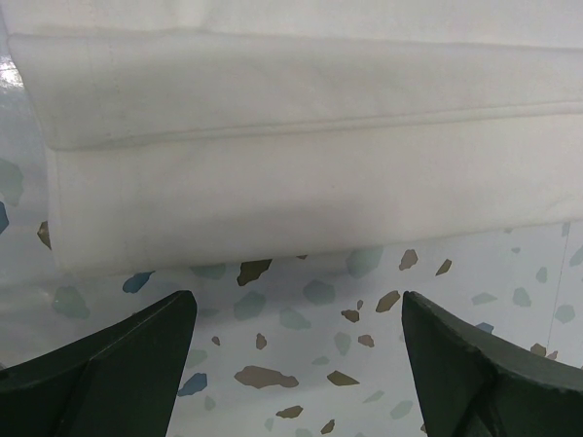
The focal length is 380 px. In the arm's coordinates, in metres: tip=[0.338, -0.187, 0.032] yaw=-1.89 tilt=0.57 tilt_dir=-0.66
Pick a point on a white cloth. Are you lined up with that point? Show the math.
White cloth: at (130, 80)
Spot straight below the gripper: (288, 278)
Error right in the picture ≈ -0.054 m
Error up in the picture ≈ 0.080 m
Picture right, in the arm's axes = (cos(yaw), sin(yaw)) = (cos(-1.89), sin(-1.89)) = (-0.314, -0.949)
Picture up, in the arm's axes = (-sin(yaw), cos(yaw)) = (0.949, -0.314)
Move = error right × picture right + error up × picture up = -0.054 × (-0.314, -0.949) + 0.080 × (0.949, -0.314) = (0.093, 0.026) m
New position = tip + move = (0.338, -0.187) + (0.093, 0.026) = (0.431, -0.161) m
Length of the move = √(0.093² + 0.026²) = 0.097 m
Lined up (within 0.02 m)? 0.097 ≥ 0.02, so no
